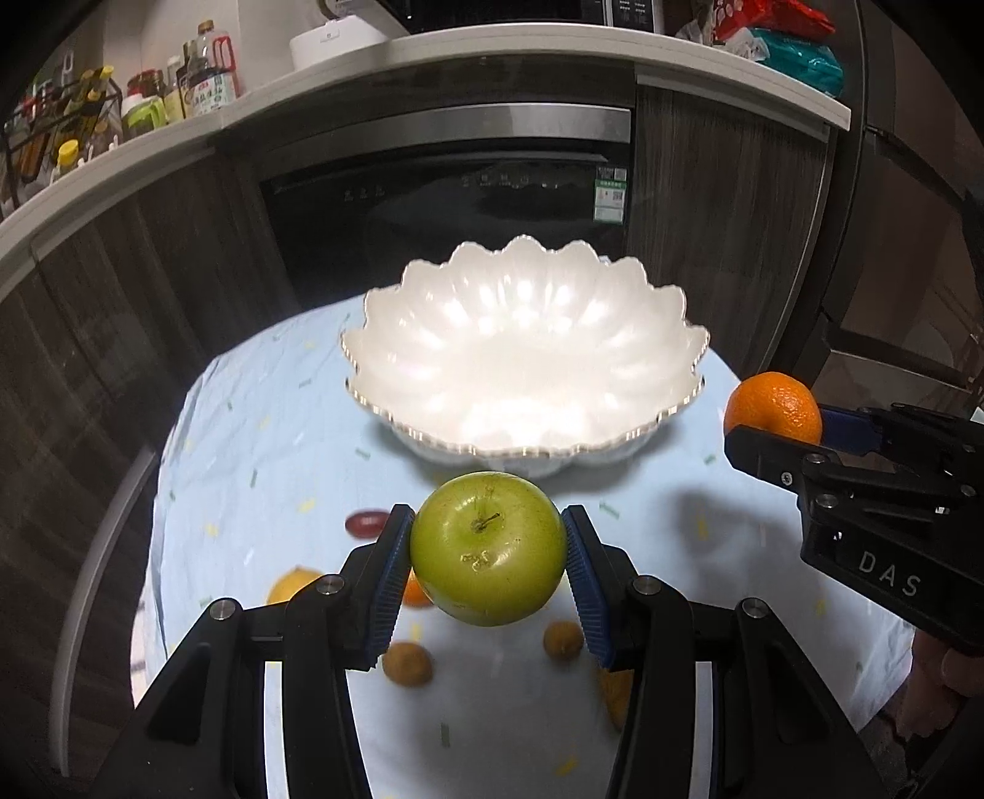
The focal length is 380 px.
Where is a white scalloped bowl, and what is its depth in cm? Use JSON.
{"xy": [524, 359], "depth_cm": 33.5}
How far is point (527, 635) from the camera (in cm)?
18.5
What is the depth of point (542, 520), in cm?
9.9
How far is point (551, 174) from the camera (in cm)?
43.2
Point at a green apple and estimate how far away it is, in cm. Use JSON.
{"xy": [486, 539], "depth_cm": 9.4}
